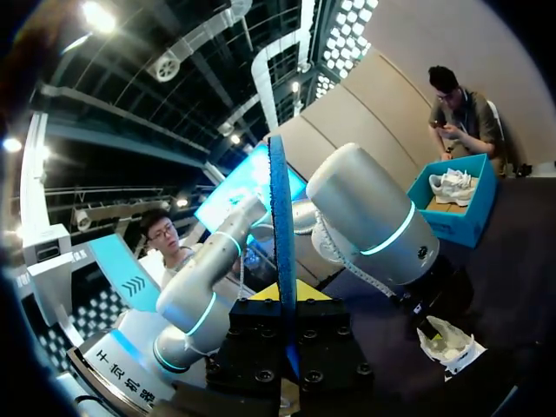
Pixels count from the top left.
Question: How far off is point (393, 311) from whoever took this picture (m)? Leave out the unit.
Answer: 0.46

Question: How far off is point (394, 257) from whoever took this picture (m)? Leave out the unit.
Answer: 0.18

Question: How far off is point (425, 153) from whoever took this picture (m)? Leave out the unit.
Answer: 2.05

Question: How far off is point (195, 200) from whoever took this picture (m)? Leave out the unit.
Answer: 6.33

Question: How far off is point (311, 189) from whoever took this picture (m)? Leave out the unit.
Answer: 0.21

